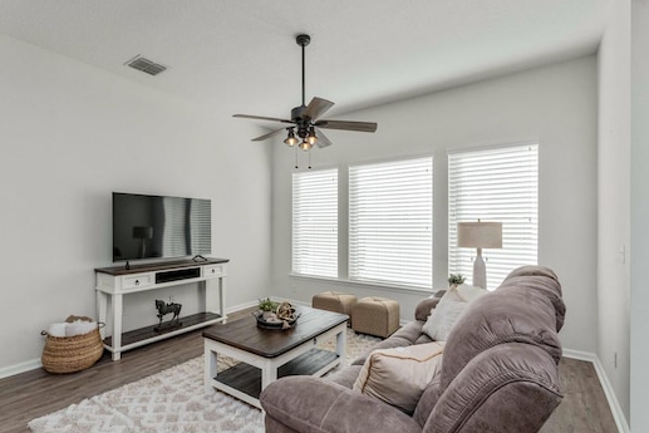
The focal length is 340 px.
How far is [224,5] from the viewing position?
2598 millimetres

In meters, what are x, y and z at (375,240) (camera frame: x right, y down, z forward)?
(0.69, 0.34, 4.77)

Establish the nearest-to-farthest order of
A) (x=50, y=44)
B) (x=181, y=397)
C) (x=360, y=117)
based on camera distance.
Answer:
(x=181, y=397), (x=50, y=44), (x=360, y=117)

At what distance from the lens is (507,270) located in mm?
3853

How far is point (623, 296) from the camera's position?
2.46 metres

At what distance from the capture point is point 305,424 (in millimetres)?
1280

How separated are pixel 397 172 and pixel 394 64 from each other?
1410 mm

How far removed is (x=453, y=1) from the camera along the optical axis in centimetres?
269

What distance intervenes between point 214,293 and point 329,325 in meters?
2.56

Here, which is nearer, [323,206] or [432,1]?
[432,1]

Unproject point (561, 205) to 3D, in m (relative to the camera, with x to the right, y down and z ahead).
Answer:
(2.38, -0.10, 3.67)

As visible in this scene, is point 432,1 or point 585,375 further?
point 585,375

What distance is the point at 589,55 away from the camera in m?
3.61

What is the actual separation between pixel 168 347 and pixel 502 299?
3.44 meters

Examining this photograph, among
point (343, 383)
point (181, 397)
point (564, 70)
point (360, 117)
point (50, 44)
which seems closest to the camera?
point (343, 383)

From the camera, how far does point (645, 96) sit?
227 centimetres

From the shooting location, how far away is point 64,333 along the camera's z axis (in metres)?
2.98

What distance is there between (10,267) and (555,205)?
5.29m

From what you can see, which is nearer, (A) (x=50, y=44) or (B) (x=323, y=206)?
(A) (x=50, y=44)

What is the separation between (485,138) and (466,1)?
67.0 inches

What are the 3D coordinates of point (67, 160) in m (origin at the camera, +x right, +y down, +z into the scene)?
(-2.62, -0.57, 3.28)

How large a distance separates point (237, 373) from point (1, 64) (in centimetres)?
341

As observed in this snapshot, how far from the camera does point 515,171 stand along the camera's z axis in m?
3.90
